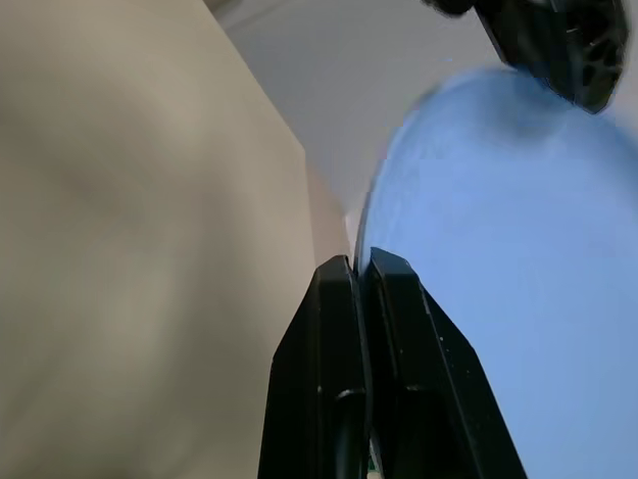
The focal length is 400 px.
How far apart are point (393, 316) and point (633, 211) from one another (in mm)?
159

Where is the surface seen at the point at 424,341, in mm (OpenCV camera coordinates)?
(17, 17, 66)

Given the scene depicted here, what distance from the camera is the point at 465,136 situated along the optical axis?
0.140 metres

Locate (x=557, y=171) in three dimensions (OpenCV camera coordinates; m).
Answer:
(0.096, -0.027, 0.161)

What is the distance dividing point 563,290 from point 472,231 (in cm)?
4.6

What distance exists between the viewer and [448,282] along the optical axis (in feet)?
0.408

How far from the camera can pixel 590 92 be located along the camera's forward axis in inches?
6.36

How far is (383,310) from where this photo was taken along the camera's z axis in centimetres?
7.1

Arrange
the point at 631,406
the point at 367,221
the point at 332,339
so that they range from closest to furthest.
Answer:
the point at 332,339 < the point at 367,221 < the point at 631,406

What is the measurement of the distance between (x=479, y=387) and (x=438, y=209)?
7.7 cm

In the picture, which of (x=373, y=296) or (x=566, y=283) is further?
(x=566, y=283)

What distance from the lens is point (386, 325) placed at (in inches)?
2.69

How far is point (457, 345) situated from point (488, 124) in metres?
0.107

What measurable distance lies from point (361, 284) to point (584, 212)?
0.128 metres

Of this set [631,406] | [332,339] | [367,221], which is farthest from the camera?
[631,406]

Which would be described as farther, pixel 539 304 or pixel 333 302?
pixel 539 304

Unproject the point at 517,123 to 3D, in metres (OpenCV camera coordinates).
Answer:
(0.075, -0.044, 0.153)

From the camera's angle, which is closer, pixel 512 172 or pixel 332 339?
pixel 332 339

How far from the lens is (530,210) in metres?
0.152

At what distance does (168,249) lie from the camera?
1.046ft

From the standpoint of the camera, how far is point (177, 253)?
327 mm

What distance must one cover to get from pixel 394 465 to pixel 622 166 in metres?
0.169

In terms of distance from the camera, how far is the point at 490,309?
0.128m
